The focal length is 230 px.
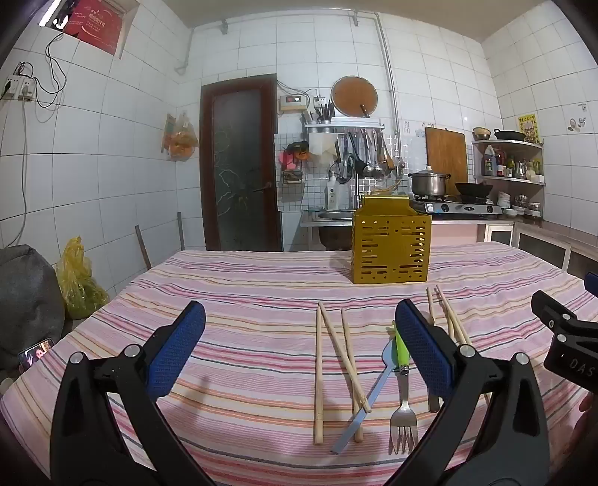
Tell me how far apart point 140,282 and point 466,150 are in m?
2.357

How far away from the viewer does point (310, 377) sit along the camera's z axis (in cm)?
20.2

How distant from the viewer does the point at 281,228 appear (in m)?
1.790

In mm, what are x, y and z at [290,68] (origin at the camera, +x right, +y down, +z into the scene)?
(-66, -1373, 1510)

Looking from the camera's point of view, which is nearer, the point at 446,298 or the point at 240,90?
the point at 446,298

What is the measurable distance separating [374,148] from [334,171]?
13.98 inches

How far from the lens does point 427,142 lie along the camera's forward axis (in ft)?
5.144

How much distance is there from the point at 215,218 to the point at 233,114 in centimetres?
87.2

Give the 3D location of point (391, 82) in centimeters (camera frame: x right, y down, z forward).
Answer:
(76.3, -128.1, 147.8)

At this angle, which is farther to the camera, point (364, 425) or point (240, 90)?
point (240, 90)

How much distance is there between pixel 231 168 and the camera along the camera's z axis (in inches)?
68.15

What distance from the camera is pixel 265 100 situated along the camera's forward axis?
1.578 meters

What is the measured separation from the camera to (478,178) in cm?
159.6

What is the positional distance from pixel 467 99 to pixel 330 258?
7.334 ft

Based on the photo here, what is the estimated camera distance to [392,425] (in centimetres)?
12.9

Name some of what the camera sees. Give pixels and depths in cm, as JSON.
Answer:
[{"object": "cloth-covered counter", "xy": [232, 299], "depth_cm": 36.7}, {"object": "flat metal utensil", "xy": [404, 418], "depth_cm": 13.3}, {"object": "yellow perforated holder", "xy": [391, 249], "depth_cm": 40.6}]

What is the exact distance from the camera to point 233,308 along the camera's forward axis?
342 mm

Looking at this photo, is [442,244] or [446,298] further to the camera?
[442,244]
